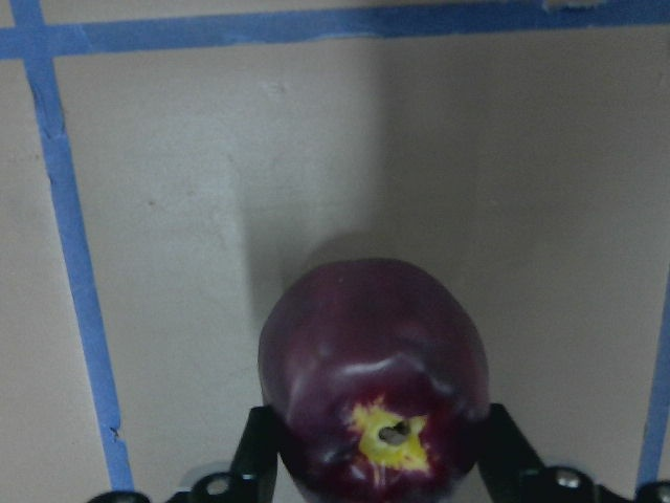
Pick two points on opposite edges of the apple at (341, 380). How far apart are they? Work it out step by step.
Actual size ≈ 6.8 cm
Edges: (261, 380), (487, 380)
Size in the image = 487 - 261 = 226 px
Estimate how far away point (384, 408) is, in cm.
12.7
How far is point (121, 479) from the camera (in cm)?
21.4
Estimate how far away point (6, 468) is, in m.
0.21
